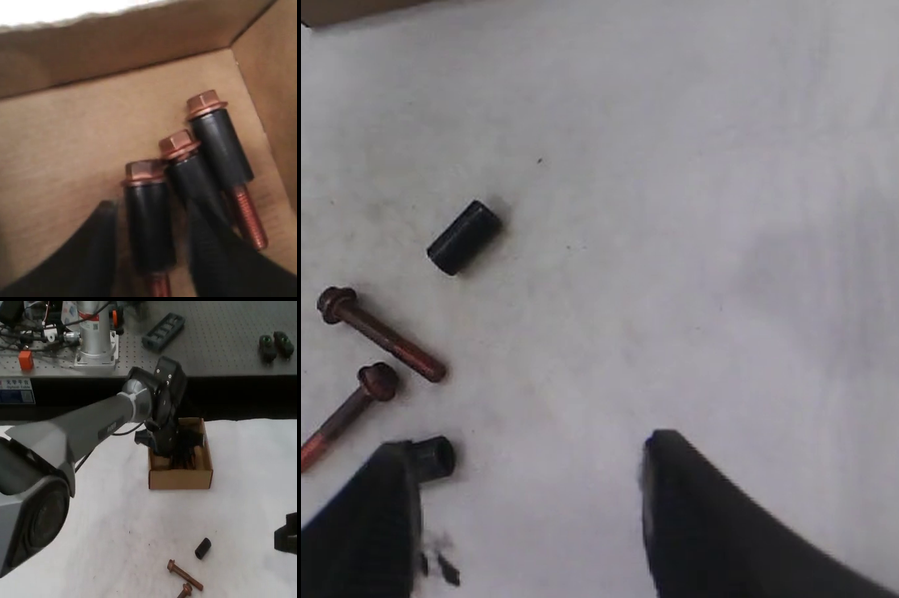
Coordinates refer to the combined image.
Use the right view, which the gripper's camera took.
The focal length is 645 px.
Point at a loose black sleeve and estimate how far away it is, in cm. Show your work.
Position in the image: (462, 237)
Edges: (437, 266), (492, 211)
Size in the image = √((492 - 437)² + (266 - 211)²) = 78 px
Real size ≈ 3.5 cm
Distance from the camera = focal length × real size / size in the image = 645 × 3.5 / 78 = 28.9 cm
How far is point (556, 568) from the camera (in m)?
0.264
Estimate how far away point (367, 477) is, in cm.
10.1
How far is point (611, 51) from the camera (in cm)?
28.8
